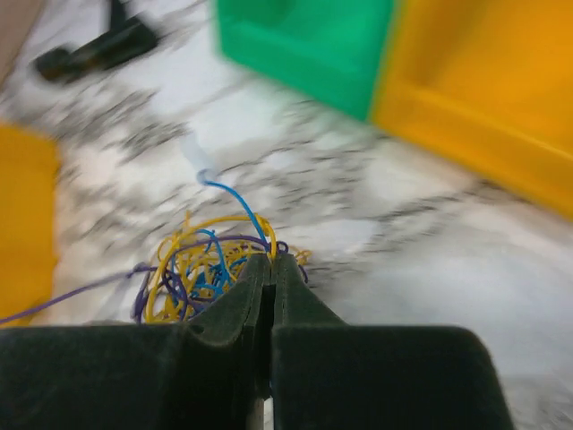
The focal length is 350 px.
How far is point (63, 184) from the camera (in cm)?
31.9
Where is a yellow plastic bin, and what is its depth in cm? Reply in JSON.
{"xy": [29, 165], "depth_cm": 29.7}
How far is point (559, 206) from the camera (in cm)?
15.4
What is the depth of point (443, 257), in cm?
19.4
